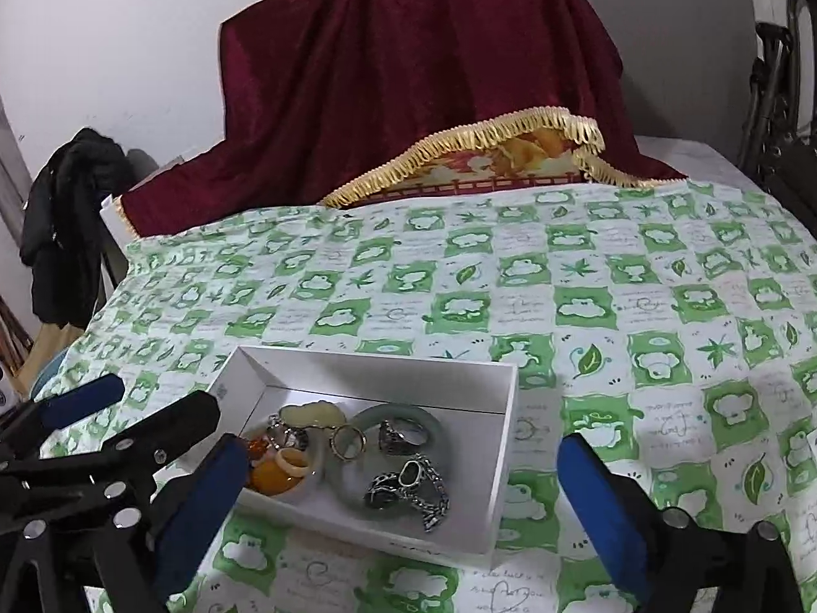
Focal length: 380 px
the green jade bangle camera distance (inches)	7.9
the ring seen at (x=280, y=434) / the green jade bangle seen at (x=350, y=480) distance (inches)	2.0
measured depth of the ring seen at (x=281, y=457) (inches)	7.9
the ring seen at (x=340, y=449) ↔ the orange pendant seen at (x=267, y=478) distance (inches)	1.8
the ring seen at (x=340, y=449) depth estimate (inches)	8.4
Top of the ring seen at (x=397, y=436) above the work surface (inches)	0.7
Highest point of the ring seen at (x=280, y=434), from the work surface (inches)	0.8
